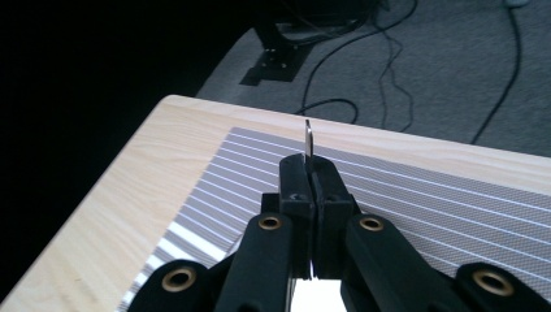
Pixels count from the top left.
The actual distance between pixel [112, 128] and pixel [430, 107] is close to 1073 mm.
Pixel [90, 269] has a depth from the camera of 373 mm.
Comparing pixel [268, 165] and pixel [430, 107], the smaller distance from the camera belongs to pixel [268, 165].
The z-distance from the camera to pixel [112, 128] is 820 mm.
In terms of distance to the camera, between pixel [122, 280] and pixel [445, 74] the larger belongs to pixel [445, 74].
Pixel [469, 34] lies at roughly 1128 mm from the camera.
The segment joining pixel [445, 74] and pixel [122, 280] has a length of 1209 mm.
